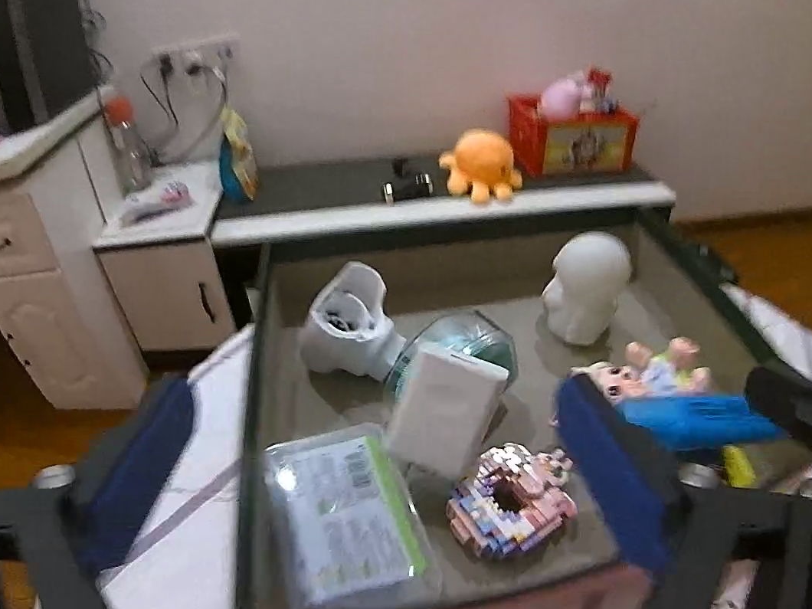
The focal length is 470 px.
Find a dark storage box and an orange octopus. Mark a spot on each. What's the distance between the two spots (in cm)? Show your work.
Dark storage box: at (250, 431), depth ≈ 18.7 cm
Orange octopus: at (479, 175), depth ≈ 105.5 cm
Offset across the image ≈ 38.5 cm
Depth offset = 105.5 - 18.7 = 86.8 cm
Straight-line distance = √(offset across the image² + depth offset²) = √(38.5² + 86.8²) = 95.0 cm
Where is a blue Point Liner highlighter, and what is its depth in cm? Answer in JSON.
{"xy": [697, 420], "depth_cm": 14.9}
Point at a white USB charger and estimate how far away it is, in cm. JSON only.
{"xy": [445, 412], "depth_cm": 18.1}
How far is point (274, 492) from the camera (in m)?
0.18
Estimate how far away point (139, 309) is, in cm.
105.9
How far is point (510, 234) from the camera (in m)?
0.31
